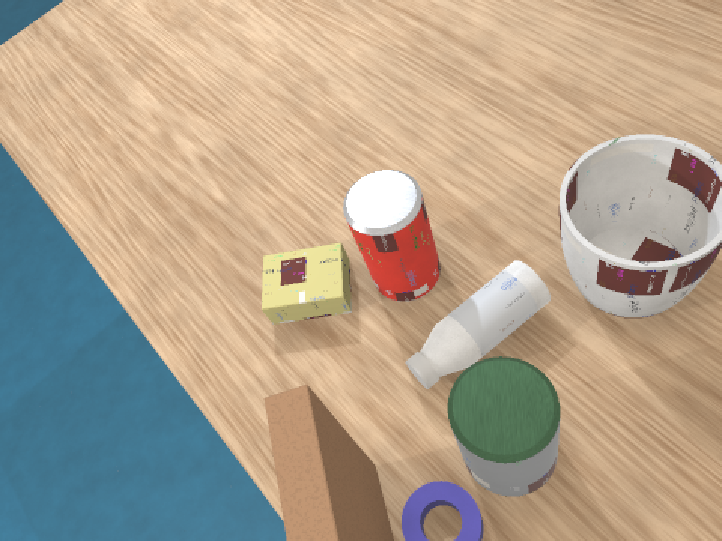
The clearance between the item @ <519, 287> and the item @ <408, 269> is 4.1 cm.
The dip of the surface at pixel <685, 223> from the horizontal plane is 79°.
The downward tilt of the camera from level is 57°.
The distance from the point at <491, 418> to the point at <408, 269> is 17.3 cm.
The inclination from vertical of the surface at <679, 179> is 4°.
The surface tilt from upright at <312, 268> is 90°.
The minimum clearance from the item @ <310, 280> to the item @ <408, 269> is 2.3 cm.
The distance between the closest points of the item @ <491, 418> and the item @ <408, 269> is 12.3 cm.
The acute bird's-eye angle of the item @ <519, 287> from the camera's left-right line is 37°.
